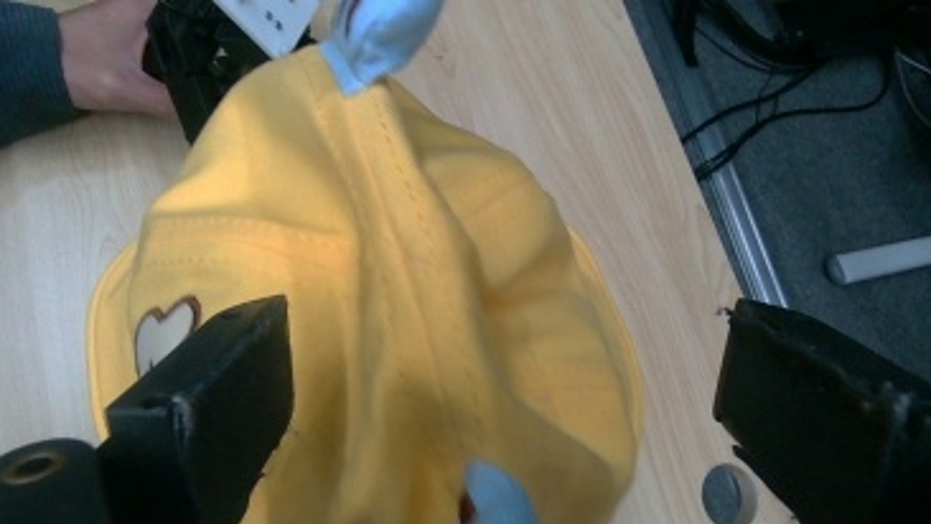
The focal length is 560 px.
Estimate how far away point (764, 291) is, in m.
1.227
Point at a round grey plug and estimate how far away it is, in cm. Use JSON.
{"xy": [728, 497], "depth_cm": 42.7}
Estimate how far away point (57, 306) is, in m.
0.352
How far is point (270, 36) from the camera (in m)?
0.305
